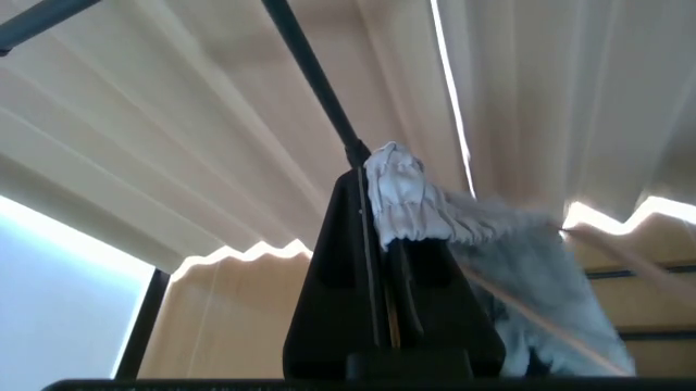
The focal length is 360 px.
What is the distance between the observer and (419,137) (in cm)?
91.7

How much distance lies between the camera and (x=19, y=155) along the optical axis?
107.3cm

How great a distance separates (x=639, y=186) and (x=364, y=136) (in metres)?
0.75

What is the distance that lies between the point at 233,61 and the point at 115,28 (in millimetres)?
231

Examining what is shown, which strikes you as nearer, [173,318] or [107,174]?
[107,174]

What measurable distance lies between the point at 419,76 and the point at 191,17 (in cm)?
45.0

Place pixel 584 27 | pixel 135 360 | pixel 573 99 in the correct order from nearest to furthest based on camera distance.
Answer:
1. pixel 584 27
2. pixel 573 99
3. pixel 135 360

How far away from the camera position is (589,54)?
2.265 feet

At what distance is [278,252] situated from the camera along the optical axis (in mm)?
1574

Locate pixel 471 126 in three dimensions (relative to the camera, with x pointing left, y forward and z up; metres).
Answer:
(-0.290, 0.845, 0.161)

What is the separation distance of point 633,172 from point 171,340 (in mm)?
1800

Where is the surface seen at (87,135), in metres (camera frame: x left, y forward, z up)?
(0.714, 0.977, 0.163)

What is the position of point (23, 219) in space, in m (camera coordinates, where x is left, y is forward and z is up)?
(1.135, 1.245, -0.089)

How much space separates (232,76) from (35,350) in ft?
4.03

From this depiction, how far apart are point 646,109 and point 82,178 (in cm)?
156.9

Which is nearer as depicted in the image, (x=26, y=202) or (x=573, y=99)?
(x=573, y=99)

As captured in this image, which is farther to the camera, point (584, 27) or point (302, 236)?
point (302, 236)

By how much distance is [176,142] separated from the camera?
3.236 ft

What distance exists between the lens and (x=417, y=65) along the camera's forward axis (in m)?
0.71

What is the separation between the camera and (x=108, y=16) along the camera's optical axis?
26.90 inches

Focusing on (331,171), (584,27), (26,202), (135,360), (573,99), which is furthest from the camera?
(135,360)

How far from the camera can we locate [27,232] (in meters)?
1.26

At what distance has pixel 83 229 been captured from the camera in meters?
1.40
